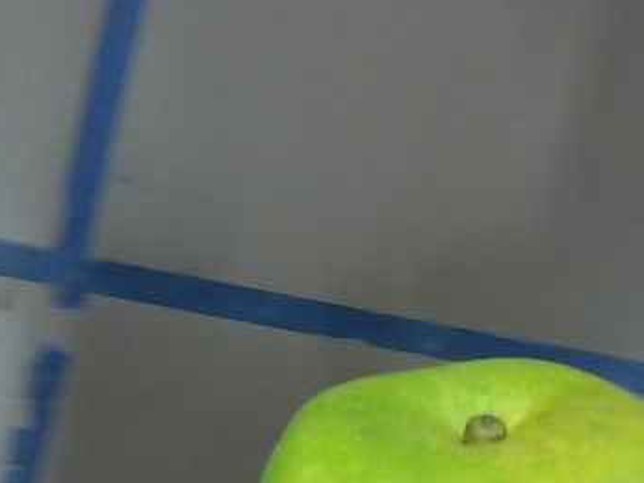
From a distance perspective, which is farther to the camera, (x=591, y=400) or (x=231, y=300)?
(x=231, y=300)

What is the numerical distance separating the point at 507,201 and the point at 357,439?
0.098m

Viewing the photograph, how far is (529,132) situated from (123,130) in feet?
0.338

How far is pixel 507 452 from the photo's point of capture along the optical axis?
14.3 cm

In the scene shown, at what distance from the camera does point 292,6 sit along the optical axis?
8.41 inches

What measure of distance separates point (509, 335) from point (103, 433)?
0.357ft

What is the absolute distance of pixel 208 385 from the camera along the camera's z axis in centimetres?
22.7

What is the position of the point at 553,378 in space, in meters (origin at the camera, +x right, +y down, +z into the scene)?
(0.046, 0.027, 0.166)

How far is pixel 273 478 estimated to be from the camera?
0.503 ft

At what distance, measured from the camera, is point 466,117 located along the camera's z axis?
221 millimetres

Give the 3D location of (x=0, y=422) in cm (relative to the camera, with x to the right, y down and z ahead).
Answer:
(-7.9, 4.5, 22.4)

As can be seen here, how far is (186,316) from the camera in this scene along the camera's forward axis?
0.224 m

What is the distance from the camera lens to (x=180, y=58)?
21.4 centimetres

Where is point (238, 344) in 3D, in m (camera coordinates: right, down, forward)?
(-0.021, 0.027, 0.226)

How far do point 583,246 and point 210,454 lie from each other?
0.114 m

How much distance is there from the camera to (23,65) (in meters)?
0.211

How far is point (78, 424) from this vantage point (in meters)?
0.226

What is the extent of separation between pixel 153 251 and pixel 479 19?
0.101 m

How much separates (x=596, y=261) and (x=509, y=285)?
0.025 metres

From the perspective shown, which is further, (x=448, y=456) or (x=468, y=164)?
(x=468, y=164)
